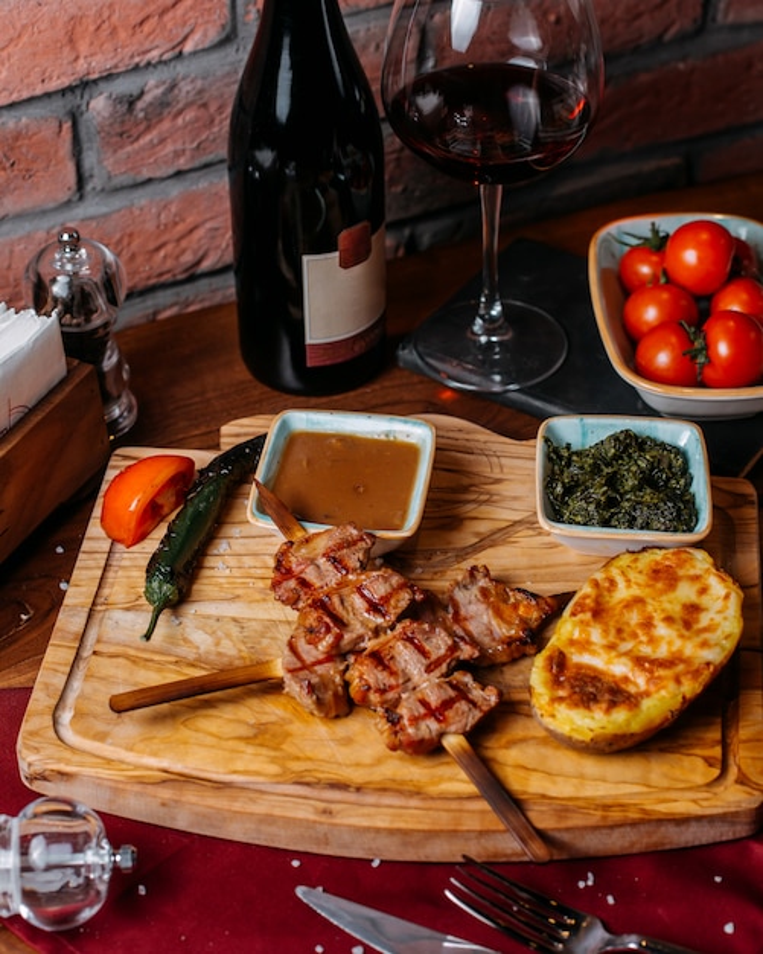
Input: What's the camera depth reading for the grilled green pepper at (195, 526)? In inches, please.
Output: approximately 40.1 in
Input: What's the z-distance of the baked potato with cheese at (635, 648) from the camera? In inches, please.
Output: approximately 36.3 in
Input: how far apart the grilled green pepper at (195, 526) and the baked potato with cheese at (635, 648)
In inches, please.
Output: approximately 9.7 in
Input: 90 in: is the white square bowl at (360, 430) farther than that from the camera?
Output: no
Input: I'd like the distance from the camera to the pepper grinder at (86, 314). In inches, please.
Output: approximately 42.1 in
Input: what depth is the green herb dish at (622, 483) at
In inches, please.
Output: approximately 39.9 in
